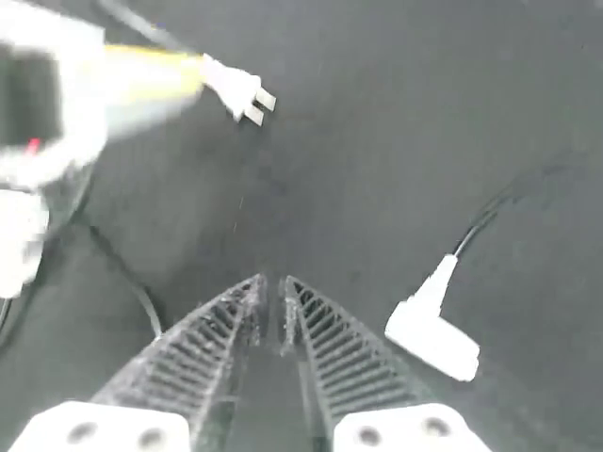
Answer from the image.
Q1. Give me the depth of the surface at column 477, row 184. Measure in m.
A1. 0.281 m

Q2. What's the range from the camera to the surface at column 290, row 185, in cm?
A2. 27.4 cm

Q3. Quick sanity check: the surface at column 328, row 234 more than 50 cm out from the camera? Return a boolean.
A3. false

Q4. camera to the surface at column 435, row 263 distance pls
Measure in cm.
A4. 27.9 cm

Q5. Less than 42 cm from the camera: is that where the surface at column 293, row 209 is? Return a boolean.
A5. true

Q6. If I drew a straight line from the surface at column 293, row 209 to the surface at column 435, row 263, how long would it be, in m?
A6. 0.099 m

